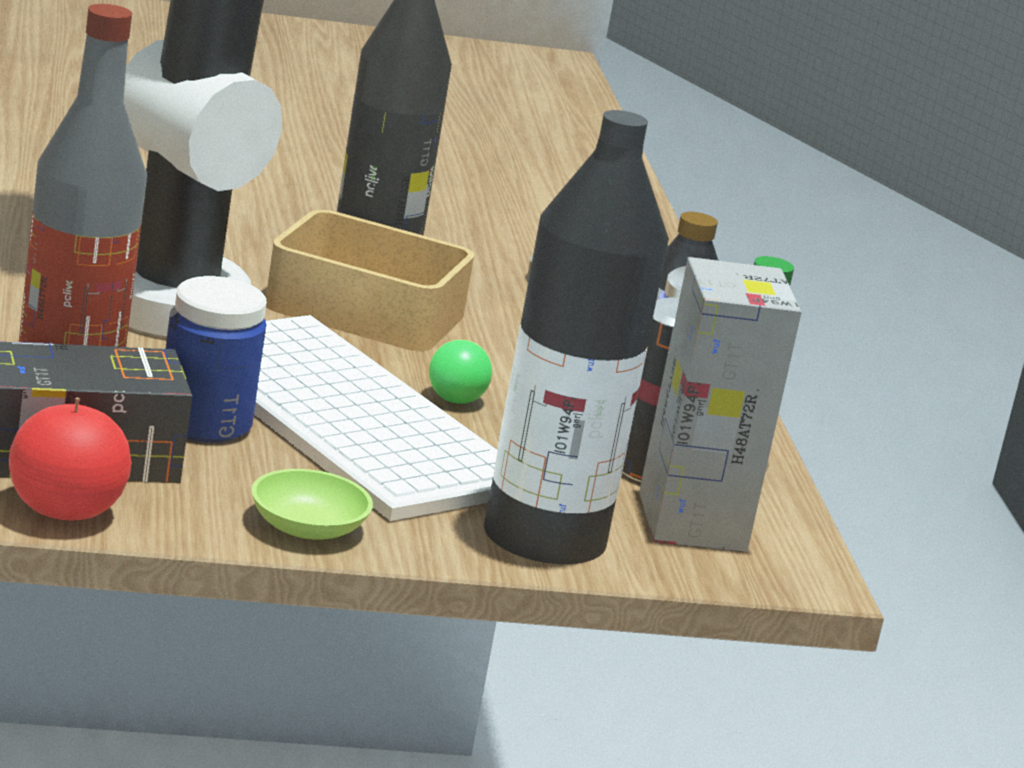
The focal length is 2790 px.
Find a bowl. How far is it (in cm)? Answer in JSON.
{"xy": [311, 503], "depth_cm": 193.3}
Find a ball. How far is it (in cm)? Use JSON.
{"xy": [460, 371], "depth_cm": 211.2}
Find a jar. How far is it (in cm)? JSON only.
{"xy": [219, 353], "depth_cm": 197.1}
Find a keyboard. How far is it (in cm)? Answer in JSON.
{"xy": [368, 424], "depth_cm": 203.9}
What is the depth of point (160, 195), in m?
2.142
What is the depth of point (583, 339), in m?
1.855
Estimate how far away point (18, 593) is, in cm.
324.3
